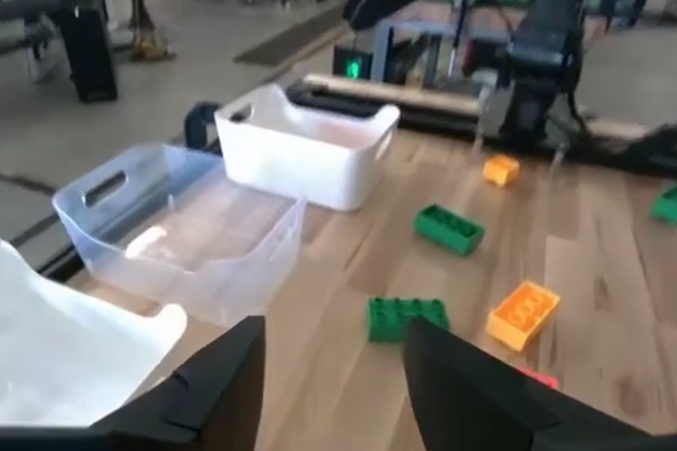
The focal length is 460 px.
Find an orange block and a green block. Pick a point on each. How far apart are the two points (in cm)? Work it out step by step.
Orange block: pixel (519, 315), depth ~ 36.9 cm
Green block: pixel (441, 226), depth ~ 46.7 cm
Difference across the image ~ 8.5 cm
Depth difference = 46.7 - 36.9 = 9.8 cm
Total distance = sqrt(difference across the image**2 + depth difference**2) = sqrt(8.5**2 + 9.8**2) = 13.0 cm
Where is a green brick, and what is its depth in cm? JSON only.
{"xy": [390, 312], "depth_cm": 37.5}
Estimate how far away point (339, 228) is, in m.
0.498
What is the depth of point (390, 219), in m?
0.512
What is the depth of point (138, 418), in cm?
6.1
